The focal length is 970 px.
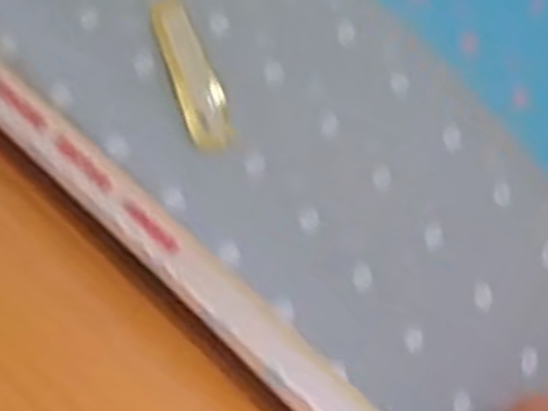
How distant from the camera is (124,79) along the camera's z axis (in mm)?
385

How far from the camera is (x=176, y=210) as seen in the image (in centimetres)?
37.3

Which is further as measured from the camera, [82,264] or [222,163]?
[222,163]

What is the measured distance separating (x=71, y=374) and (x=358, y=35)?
0.616 ft

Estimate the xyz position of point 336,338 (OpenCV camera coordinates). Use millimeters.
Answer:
(24, 50, 367)

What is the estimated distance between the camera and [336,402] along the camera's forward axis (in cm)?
33.9

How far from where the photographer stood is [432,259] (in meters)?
0.373

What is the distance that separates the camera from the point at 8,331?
25.8cm

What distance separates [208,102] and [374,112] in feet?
0.215

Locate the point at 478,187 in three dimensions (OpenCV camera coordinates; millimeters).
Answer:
(80, -7, 375)

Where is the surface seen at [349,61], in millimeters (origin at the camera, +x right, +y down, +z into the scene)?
(30, -57, 385)

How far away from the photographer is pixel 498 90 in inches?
15.00

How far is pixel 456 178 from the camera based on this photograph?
377 millimetres

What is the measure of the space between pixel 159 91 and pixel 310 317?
10.6 cm

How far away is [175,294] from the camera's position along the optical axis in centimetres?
35.6

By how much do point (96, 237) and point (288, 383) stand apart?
88 mm

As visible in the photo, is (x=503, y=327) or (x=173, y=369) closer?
(x=173, y=369)

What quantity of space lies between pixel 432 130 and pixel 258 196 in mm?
73

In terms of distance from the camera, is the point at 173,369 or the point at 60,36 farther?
the point at 60,36

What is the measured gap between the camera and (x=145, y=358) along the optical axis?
31.4cm

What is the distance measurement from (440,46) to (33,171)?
6.50 inches
